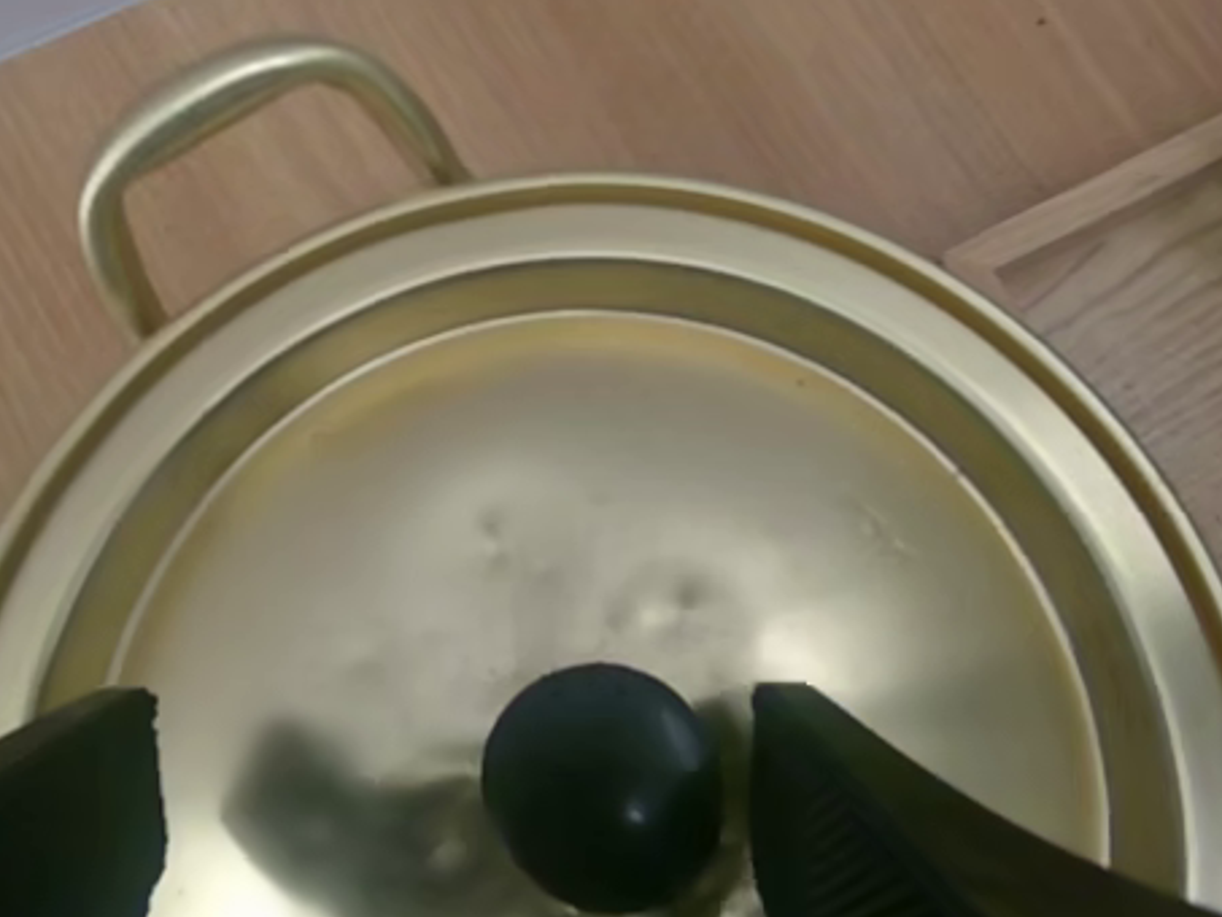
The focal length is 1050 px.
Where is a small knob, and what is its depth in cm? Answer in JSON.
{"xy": [597, 759], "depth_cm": 10.6}
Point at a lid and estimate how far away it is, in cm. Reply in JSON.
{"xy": [513, 430], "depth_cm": 14.5}
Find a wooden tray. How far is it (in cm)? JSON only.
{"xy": [1199, 279], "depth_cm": 22.2}
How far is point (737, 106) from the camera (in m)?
0.242
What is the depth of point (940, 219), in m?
0.235
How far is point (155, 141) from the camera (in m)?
0.138
